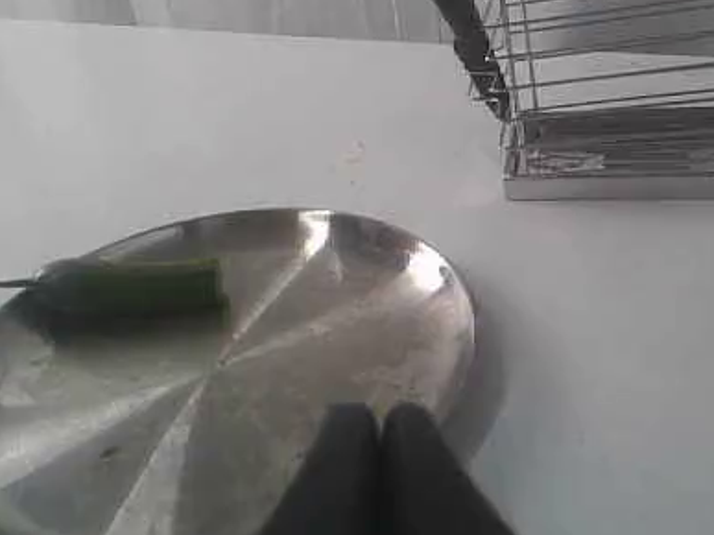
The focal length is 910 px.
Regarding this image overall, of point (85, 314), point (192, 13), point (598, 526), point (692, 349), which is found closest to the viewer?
point (598, 526)

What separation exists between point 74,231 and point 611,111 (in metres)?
0.362

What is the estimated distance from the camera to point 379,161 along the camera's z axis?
61.3 centimetres

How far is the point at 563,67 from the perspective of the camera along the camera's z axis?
716 mm

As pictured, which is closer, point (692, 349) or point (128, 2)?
point (692, 349)

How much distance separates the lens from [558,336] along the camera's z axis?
0.428 m

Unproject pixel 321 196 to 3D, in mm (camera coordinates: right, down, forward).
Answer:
(-23, -46, 583)

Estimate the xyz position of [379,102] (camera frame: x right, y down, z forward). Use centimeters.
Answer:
(1.7, -12.9, 70.6)

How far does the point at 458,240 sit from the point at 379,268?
5.5 centimetres

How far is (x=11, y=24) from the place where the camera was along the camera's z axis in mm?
1064

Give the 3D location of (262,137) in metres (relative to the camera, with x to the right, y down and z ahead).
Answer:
(-0.070, -0.097, 0.677)

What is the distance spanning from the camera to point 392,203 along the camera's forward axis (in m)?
0.560

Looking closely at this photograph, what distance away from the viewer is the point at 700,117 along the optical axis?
0.582 m

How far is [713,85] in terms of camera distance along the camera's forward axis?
0.650 meters

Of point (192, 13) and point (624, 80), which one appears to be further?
point (192, 13)

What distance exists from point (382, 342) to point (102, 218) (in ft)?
0.825

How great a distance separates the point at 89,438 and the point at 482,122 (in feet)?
1.192

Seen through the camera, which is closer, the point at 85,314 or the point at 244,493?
the point at 244,493

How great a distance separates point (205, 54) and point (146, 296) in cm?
44.3

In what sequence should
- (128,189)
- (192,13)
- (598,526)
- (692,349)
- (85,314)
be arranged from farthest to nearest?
1. (192,13)
2. (128,189)
3. (85,314)
4. (692,349)
5. (598,526)

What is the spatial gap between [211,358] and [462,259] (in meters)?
0.147

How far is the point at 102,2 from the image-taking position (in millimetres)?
1082

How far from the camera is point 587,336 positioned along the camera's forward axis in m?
0.425
